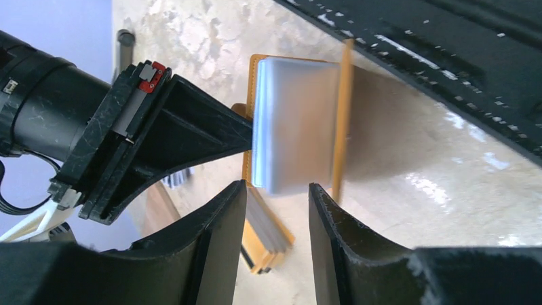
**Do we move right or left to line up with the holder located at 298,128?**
Right.

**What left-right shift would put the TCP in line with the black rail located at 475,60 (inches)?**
4.4 in to the right.

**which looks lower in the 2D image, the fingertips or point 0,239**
Point 0,239.

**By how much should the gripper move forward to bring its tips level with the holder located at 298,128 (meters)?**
0.058 m.

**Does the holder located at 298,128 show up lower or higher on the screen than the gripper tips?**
Higher.

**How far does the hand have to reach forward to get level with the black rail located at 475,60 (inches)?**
2.5 in.

